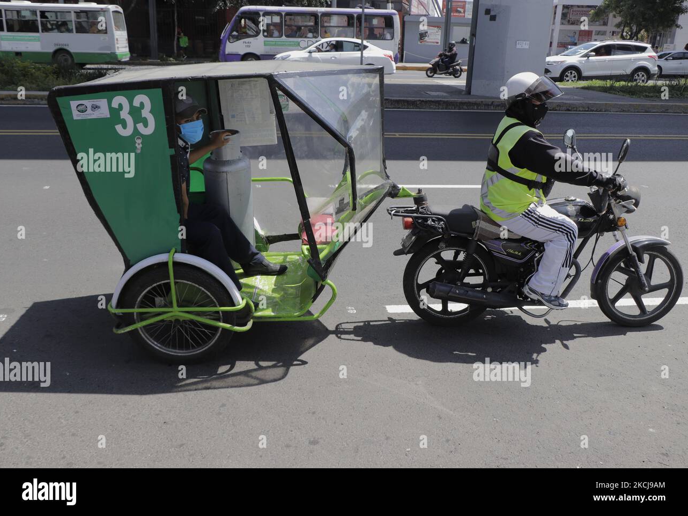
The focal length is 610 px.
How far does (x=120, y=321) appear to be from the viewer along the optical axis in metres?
3.90

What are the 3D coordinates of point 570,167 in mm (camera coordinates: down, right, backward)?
(-585, 1461, -3897)

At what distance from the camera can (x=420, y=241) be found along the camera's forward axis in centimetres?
430

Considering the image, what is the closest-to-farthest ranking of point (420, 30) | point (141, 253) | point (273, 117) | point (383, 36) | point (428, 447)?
1. point (428, 447)
2. point (141, 253)
3. point (273, 117)
4. point (383, 36)
5. point (420, 30)

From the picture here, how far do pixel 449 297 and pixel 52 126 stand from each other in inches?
407

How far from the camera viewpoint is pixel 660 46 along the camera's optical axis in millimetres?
50137

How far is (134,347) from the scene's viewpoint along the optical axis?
4.14 meters

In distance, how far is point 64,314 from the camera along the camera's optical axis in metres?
4.61

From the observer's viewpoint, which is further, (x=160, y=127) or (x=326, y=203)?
(x=326, y=203)

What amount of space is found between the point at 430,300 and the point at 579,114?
12968 mm

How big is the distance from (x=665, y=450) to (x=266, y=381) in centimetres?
227

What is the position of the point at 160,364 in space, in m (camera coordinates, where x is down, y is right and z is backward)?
(0.70, -1.20, -3.95)

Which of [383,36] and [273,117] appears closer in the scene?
[273,117]

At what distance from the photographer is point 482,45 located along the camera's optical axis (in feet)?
58.2

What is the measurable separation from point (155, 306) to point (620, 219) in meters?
3.23

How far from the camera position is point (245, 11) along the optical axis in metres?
25.6

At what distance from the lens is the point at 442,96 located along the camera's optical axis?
17814 mm

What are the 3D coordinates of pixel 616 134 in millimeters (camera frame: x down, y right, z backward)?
(-2618, 5783, -12823)

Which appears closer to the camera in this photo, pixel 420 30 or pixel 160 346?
pixel 160 346

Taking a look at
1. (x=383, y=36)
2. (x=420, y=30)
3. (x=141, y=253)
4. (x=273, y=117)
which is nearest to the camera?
(x=141, y=253)

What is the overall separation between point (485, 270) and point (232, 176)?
195 centimetres

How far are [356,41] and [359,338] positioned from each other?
21.9m

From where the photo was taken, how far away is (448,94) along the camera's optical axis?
1847cm
